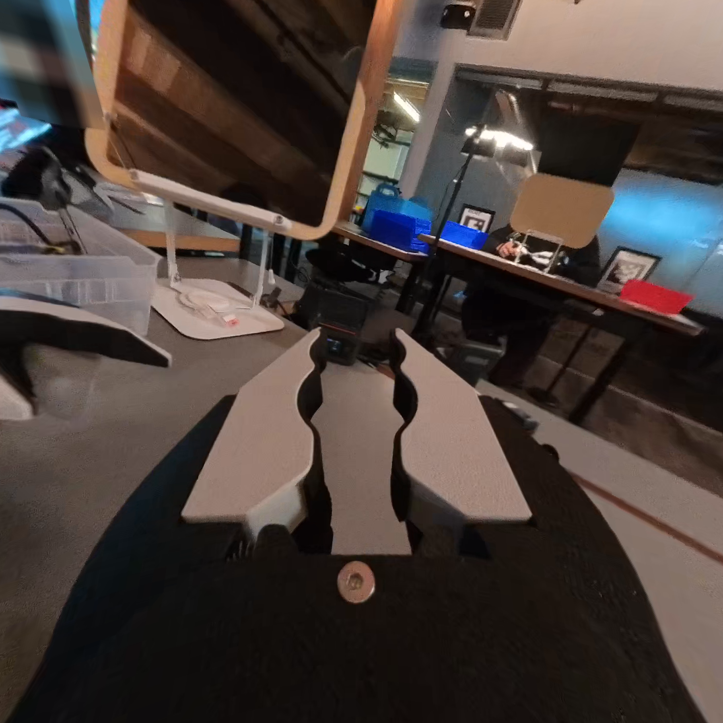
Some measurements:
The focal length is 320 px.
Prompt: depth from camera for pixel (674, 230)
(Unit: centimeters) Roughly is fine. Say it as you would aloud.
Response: two hundred seventy-nine centimetres

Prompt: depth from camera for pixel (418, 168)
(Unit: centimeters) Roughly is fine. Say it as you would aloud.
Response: three hundred sixty-seven centimetres

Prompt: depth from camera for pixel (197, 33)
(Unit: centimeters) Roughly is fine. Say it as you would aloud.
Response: forty-one centimetres

